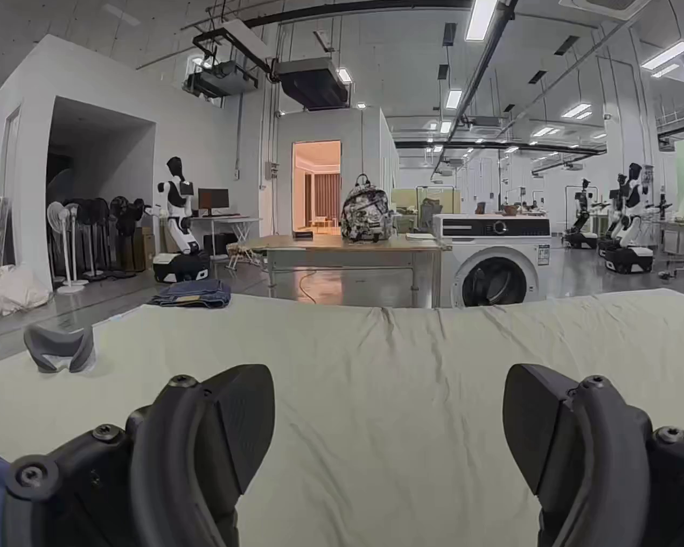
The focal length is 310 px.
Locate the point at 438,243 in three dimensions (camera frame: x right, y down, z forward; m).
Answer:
(0.447, -0.135, 1.378)

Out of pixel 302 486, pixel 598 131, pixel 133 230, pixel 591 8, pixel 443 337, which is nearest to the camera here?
pixel 302 486

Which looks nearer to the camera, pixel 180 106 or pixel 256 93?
pixel 180 106

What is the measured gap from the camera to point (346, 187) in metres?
6.359

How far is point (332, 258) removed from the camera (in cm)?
140.3

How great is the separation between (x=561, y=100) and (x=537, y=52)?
150.1 cm

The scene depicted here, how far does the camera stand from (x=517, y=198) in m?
6.640

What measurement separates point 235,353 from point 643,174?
737.0 centimetres

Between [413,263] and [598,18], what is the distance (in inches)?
291.99

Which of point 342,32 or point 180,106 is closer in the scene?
point 180,106

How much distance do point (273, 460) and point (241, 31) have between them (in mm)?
4696

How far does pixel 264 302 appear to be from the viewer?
105.7 centimetres

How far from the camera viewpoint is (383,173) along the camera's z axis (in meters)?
6.465

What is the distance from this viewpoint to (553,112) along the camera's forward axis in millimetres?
6105

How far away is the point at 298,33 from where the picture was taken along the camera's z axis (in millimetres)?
5534

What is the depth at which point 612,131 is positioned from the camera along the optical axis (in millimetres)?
4300

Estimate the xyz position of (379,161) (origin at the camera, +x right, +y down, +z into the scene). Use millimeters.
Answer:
(767, -2376, 6164)

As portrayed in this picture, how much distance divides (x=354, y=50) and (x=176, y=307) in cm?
795.4

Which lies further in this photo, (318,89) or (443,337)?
(318,89)

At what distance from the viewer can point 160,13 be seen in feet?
13.937

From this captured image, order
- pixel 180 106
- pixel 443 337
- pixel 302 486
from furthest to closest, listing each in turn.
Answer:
pixel 180 106
pixel 443 337
pixel 302 486

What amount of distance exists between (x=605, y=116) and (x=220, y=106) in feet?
28.260

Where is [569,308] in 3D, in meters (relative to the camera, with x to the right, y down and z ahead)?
(0.704, 0.137, 0.788)
